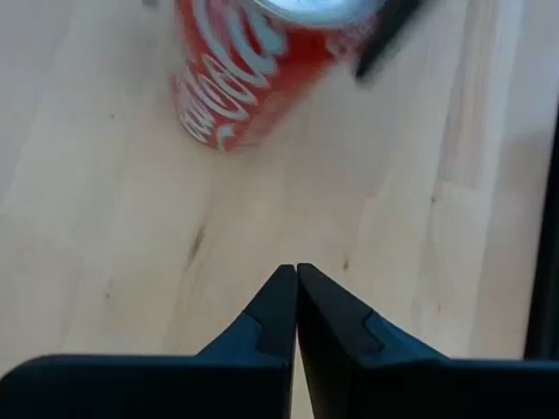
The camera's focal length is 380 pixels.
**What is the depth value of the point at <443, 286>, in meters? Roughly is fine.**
0.25

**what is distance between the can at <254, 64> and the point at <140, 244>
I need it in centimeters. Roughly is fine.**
12

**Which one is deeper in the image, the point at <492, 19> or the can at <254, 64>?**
point at <492, 19>

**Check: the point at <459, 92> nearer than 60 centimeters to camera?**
Yes.

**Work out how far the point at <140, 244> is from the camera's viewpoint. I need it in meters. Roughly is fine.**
0.19

